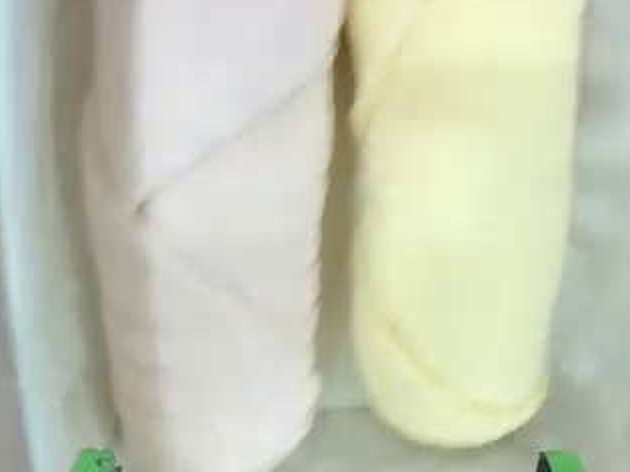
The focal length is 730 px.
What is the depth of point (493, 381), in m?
0.263
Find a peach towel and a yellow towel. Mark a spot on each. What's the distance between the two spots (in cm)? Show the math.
Peach towel: pixel (207, 179), depth ≈ 19.9 cm
Yellow towel: pixel (461, 139), depth ≈ 21.7 cm
Difference across the image ≈ 7.6 cm
Depth difference = 21.7 - 19.9 = 1.8 cm
Straight-line distance = √(difference across the image² + depth difference²) = √(7.6² + 1.8²) = 7.8 cm
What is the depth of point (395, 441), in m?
0.318
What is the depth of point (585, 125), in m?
0.277
